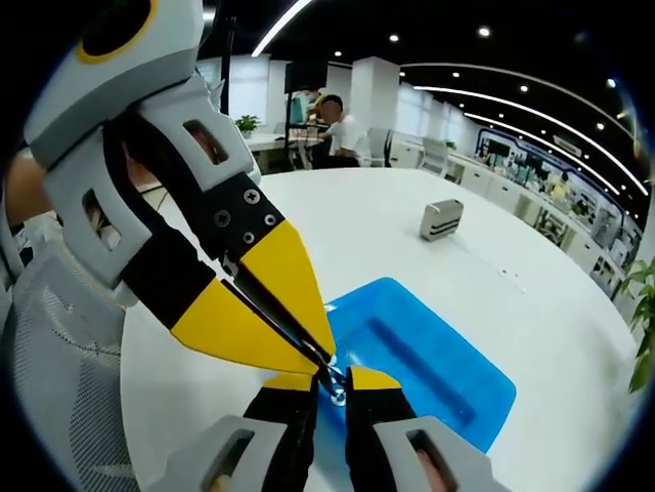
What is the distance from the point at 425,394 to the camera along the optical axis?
158 mm

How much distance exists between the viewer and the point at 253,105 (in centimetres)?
319.5

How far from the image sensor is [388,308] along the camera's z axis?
0.711ft

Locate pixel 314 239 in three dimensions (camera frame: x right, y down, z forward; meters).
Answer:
(-0.028, -0.032, 0.364)

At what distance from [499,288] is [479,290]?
56mm

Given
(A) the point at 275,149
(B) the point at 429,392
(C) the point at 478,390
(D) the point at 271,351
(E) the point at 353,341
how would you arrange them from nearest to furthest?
(D) the point at 271,351
(C) the point at 478,390
(B) the point at 429,392
(E) the point at 353,341
(A) the point at 275,149

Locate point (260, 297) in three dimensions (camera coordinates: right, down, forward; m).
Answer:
(-0.024, 0.013, 0.070)

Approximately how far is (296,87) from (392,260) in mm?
1955

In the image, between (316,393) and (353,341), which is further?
(353,341)

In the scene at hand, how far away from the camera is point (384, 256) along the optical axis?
33.7 centimetres

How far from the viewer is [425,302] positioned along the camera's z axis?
261 mm

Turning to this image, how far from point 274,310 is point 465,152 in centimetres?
658.5

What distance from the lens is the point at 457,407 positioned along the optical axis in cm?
13.9

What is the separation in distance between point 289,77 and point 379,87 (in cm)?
271.5

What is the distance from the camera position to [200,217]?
0.198 feet

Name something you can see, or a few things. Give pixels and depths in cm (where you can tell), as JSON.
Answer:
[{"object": "small grey box", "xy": [441, 219], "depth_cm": 36.9}, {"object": "blue container", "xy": [429, 358], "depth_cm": 17.8}, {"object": "washer", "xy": [335, 394]}]

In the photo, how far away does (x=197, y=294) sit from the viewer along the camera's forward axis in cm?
5.4

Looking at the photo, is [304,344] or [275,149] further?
[275,149]
